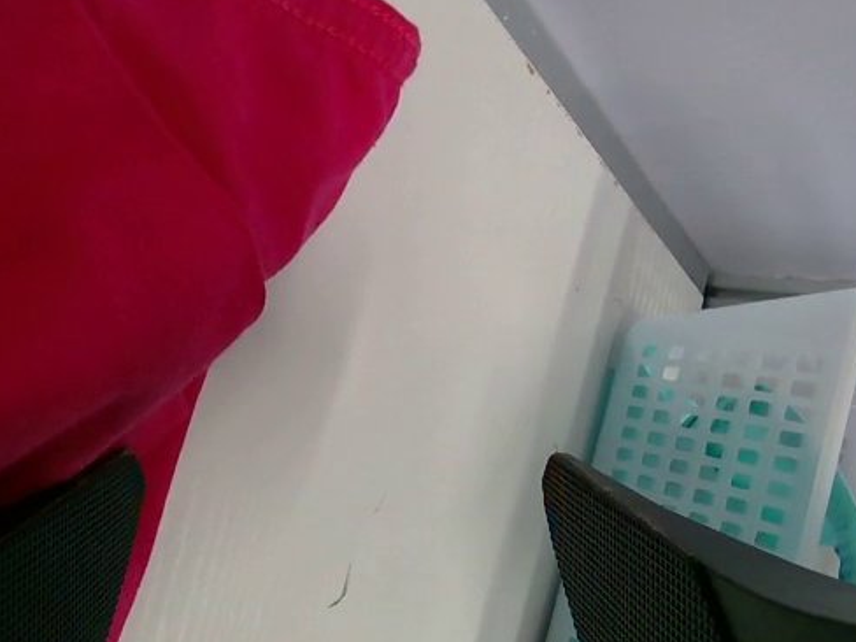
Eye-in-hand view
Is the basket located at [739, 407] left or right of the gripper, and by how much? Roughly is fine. Lining my fingers up with the basket located at [739, 407] takes a sideways move of 17 cm right.
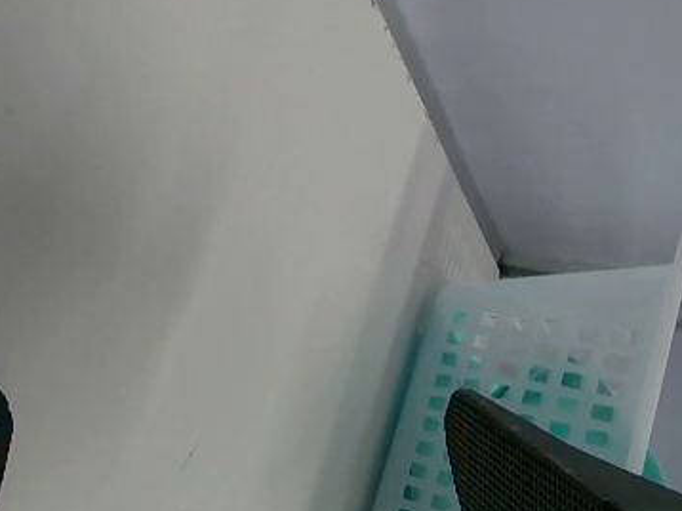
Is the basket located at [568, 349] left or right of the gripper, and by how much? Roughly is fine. Lining my fingers up with the basket located at [568, 349] takes a sideways move of 14 cm right.
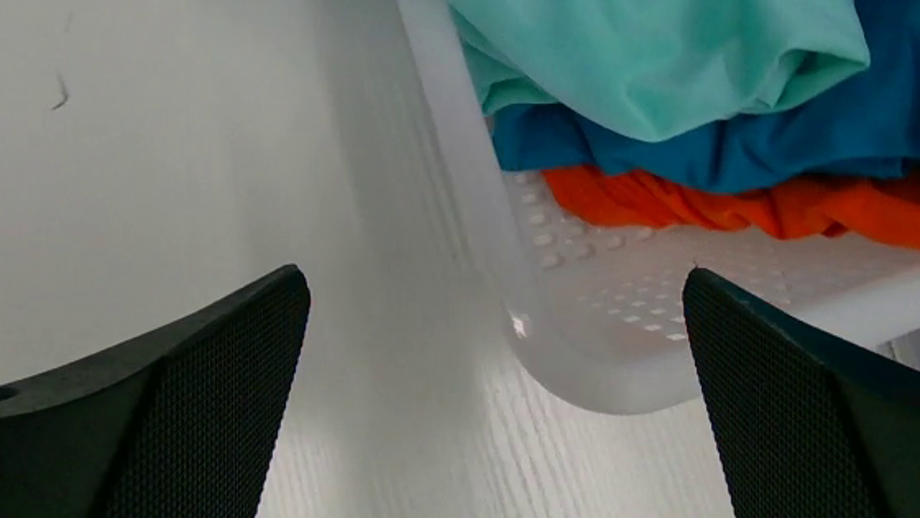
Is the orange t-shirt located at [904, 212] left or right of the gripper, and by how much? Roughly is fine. Lining my fingers up with the orange t-shirt located at [904, 212] takes a sideways move of 14 cm right.
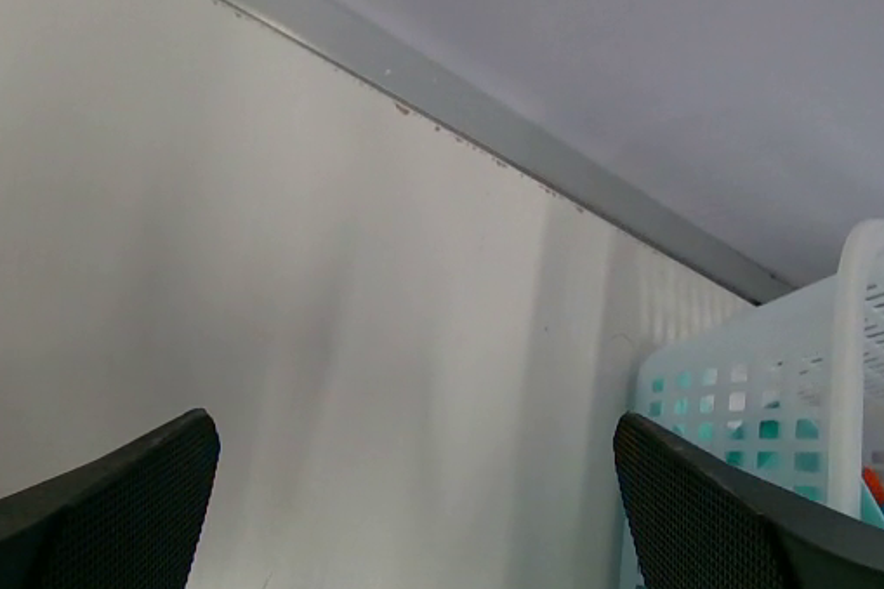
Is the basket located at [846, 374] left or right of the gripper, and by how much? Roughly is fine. Lining my fingers up with the basket located at [846, 374] takes a sideways move of 13 cm right.
